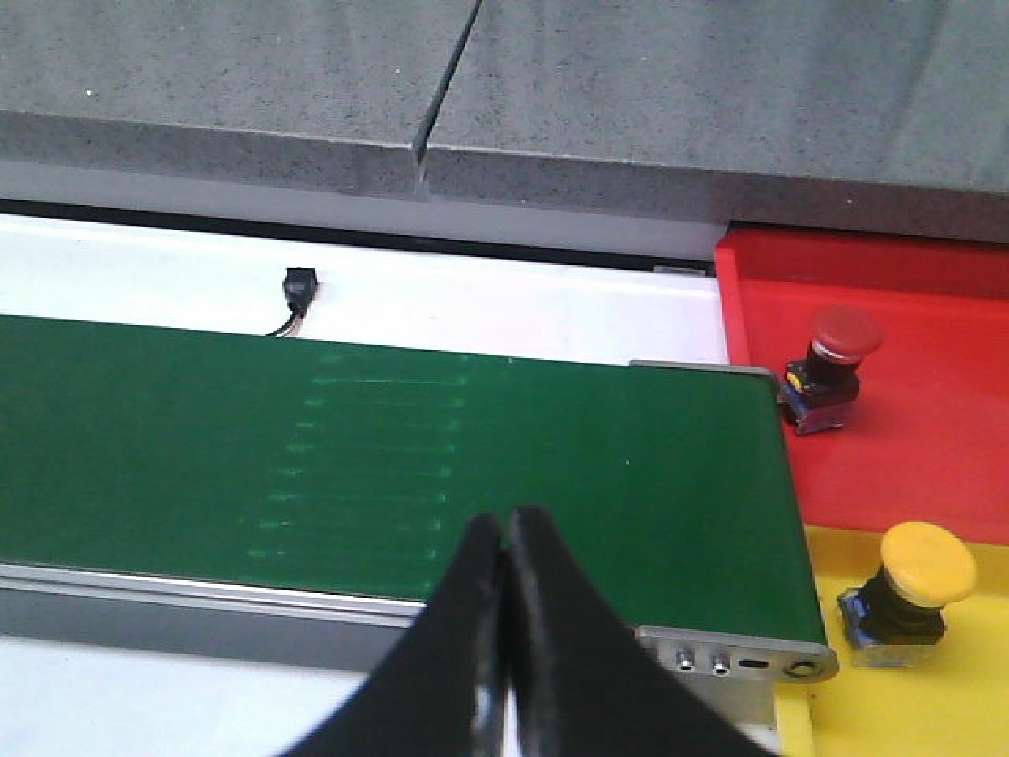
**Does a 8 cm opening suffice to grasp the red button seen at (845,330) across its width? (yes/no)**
yes

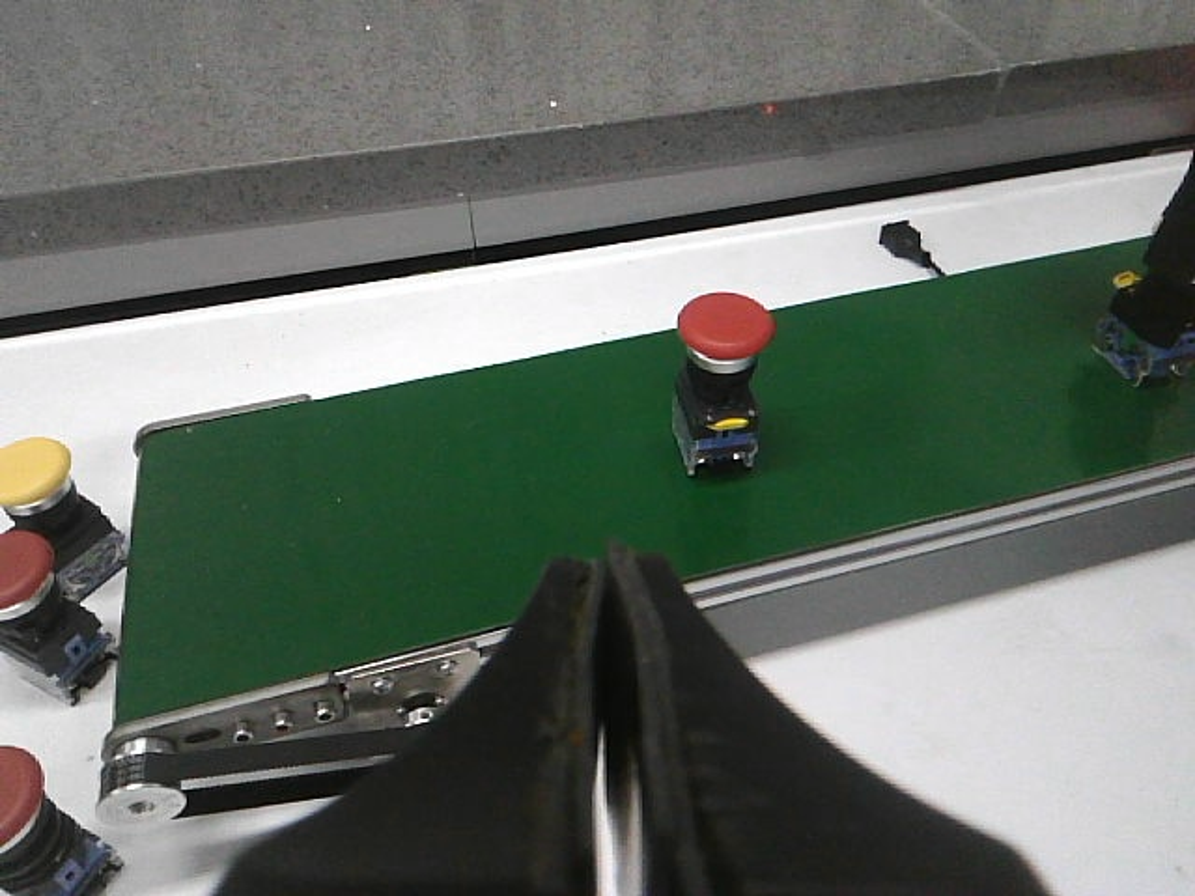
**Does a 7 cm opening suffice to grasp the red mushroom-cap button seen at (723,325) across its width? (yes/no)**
yes

